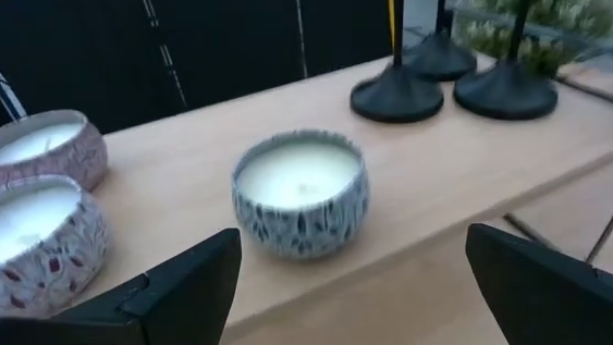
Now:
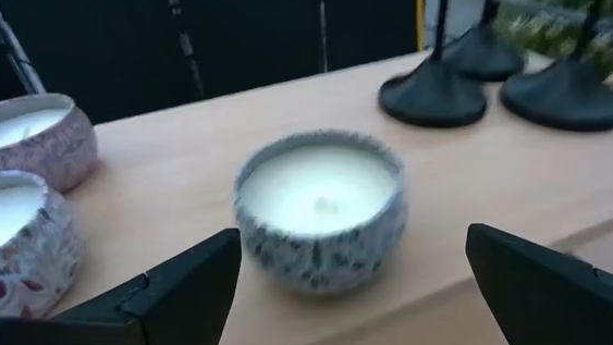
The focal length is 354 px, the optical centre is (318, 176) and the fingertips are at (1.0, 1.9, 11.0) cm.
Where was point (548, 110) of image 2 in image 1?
[490, 104]
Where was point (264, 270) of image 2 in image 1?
[260, 242]
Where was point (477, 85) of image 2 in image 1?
[432, 85]
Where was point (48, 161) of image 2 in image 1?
[70, 167]
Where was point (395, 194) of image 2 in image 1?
[359, 174]
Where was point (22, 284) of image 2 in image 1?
[70, 261]
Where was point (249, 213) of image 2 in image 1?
[246, 197]
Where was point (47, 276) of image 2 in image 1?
[87, 256]
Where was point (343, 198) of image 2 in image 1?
[320, 182]
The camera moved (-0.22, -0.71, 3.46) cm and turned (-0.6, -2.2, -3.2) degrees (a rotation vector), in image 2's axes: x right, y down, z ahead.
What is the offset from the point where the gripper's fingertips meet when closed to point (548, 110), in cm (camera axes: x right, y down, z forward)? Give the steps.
Match in image 1: (490, 104)
Lens distortion: small
With the camera's turn undone = (490, 104) rotated by (0.6, 2.2, 3.2) degrees = (511, 109)
Parallax in x = 511 − 548 = -37 px
Pixels from centre = 511 − 318 = 193 px
Depth = (focal length × move right − pixels from centre × move ahead) ÷ parallax = (354 × (-0.22) − 193 × 3.46) ÷ (-37) = (-77.88 − 667.78) ÷ (-37) = -745.66 ÷ (-37) = 20.2 cm
Right of the camera ≈ 13.3 cm
Down from the camera ≈ -3.8 cm
Offset = (right, down, depth) − fingertips = (13.3, -3.8, 20.2) − (1.0, 1.9, 11.0) = (12.3, -5.7, 9.2) cm
Between the fingers? no
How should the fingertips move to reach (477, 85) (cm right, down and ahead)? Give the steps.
Match in image 1: (432, 85)
Lens distortion: small
With the camera's turn undone = (432, 85) rotated by (0.6, 2.2, 3.2) degrees = (453, 87)
Parallax in x = 453 − 477 = -24 px
Pixels from centre = 453 − 318 = 135 px
Depth = (focal length × move right − pixels from centre × move ahead) ÷ parallax = (354 × (-0.22) − 135 × 3.46) ÷ (-24) = (-77.88 − 467.1) ÷ (-24) = -544.98 ÷ (-24) = 22.7 cm
Right of the camera = (x − centre x) × depth ÷ focal length = (477 − 318) × 22.7 ÷ 354 = 10.2 cm
Down from the camera = (y − centre y) × depth ÷ focal length = (85 − 176) × 22.7 ÷ 354 = -5.8 cm
Offset = (right, down, depth) − fingertips = (10.2, -5.8, 22.7) − (1.0, 1.9, 11.0) = (9.2, -7.7, 11.7) cm
Between the fingers? no
